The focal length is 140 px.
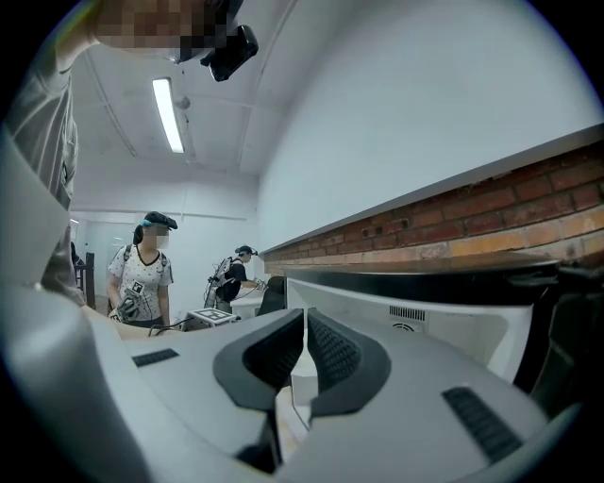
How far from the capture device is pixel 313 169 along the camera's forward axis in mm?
821

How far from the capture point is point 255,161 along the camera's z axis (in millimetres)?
2331

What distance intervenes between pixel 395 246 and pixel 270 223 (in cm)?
144.8

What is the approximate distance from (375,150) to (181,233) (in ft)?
9.719

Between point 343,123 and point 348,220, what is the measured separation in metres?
0.496

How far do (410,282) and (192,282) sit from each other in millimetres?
2956

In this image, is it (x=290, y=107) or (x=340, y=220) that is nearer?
(x=340, y=220)

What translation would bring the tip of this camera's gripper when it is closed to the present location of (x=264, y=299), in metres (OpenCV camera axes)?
(-0.460, 0.614, 1.402)

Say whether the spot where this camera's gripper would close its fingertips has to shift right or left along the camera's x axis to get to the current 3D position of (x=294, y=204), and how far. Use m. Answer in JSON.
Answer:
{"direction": "left", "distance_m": 0.078}

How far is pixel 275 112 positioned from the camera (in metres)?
1.390

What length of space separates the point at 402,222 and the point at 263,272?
7.949 feet

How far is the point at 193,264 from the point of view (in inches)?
83.74

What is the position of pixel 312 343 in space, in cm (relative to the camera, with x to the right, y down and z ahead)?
(0.5, 7.7, 9.3)

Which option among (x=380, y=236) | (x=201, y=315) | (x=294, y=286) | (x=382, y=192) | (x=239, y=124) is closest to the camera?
(x=201, y=315)

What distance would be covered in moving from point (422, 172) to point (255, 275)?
2.629m

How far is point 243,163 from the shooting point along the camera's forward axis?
7.710ft

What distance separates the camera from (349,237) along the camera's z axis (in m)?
0.719

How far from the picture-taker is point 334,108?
0.636 meters

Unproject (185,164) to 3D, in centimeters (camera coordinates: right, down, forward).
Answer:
(-239.3, -150.3, 214.1)

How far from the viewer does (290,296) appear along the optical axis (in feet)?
1.099

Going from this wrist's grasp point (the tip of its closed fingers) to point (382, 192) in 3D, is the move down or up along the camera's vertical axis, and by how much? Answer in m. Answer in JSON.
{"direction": "up", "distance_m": 0.207}

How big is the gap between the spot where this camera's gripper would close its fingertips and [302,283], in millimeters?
161

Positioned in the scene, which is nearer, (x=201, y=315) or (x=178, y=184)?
(x=201, y=315)

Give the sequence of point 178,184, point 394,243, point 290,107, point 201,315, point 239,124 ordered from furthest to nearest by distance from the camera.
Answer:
point 178,184 > point 239,124 > point 290,107 > point 394,243 > point 201,315

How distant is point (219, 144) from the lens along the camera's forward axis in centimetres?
194.1

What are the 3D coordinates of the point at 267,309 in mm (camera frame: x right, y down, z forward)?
(-397, 716, 1359)

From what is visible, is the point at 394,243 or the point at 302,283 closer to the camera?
the point at 302,283
